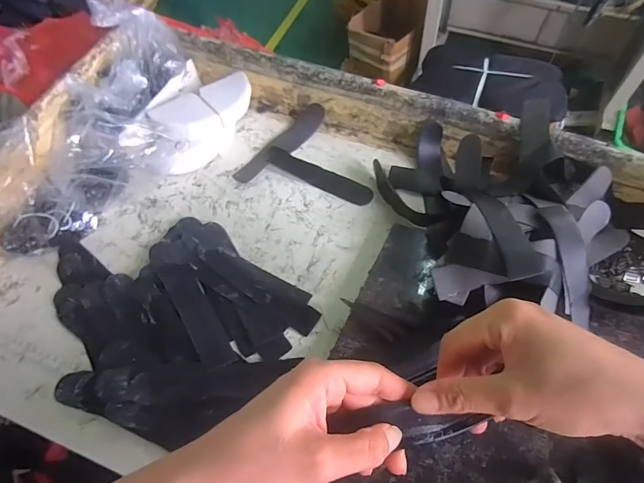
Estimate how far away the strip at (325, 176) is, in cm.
56.7
